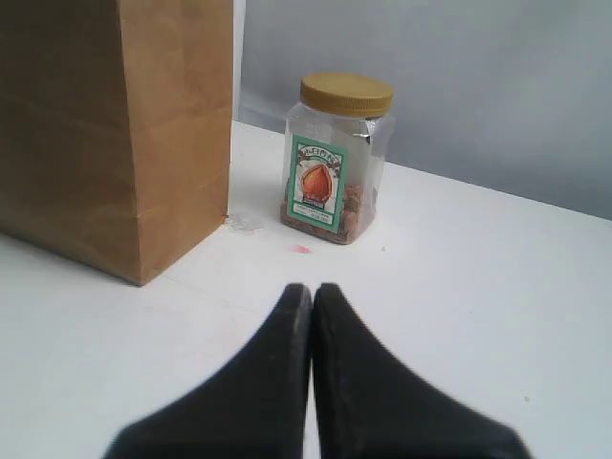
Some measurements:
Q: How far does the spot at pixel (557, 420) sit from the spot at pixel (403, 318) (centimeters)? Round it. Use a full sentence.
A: The real-world distance between the spot at pixel (403, 318) and the spot at pixel (557, 420) is approximately 13 cm.
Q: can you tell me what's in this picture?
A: a clear plastic jar with a tan lid and a green and red label sits on a white table near a large brown paper bag, with a dark gripper at the bottom of the view.
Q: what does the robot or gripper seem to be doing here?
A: it's hard to say for sure, but the empty gripper may be about to reach for something on the table.
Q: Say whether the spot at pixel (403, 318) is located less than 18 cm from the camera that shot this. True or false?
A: false
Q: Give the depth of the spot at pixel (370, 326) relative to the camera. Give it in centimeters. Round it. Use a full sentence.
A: From where the picture was taken, the spot at pixel (370, 326) is about 40 cm away.
